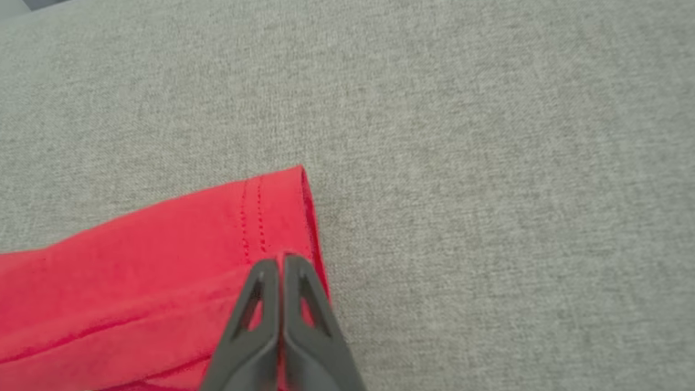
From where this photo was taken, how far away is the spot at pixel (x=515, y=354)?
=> 0.129m.
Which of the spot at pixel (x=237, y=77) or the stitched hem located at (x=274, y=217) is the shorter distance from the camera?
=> The stitched hem located at (x=274, y=217).
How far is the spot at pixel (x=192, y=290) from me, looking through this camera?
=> 0.118m.
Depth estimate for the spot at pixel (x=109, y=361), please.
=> 0.114m.
